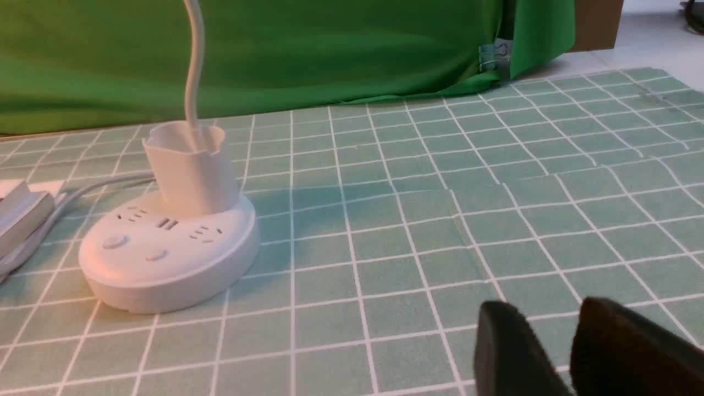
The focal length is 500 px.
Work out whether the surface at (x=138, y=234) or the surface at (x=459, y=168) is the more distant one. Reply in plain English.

I think the surface at (x=459, y=168).

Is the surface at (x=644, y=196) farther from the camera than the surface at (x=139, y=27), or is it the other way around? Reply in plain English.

Farther: the surface at (x=139, y=27)

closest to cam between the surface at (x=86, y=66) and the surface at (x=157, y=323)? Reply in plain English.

The surface at (x=157, y=323), it seems.

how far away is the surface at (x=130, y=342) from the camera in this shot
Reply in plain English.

Estimated at 33.7 cm.

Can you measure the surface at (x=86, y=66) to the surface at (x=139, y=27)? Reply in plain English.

Looks like 8.2 cm.

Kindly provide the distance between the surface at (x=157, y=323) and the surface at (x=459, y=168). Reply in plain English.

I'd say 29.8 cm.

